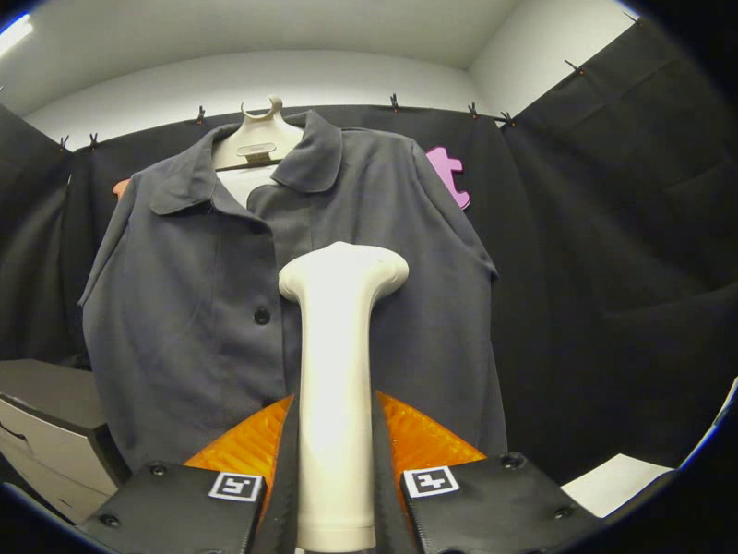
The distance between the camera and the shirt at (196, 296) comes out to 25.9 cm.
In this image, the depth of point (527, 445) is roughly 92.7 cm.
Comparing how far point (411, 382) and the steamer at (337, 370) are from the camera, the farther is point (411, 382).
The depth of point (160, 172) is 30.3 cm.
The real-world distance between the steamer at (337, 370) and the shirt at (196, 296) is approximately 20.7 cm.
